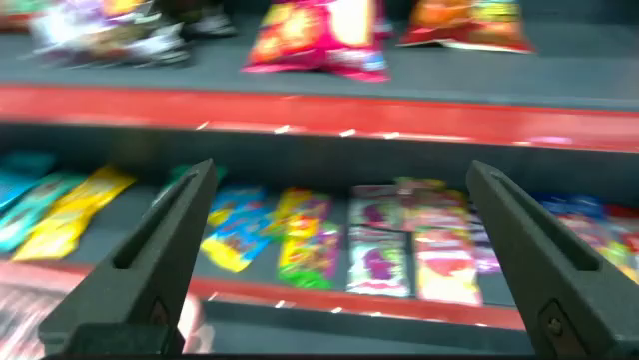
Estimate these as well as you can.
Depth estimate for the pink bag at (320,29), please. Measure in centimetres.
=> 36.0 centimeters
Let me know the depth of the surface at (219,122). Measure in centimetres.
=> 37.0 centimeters
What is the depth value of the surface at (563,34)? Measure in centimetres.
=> 45.0 centimeters
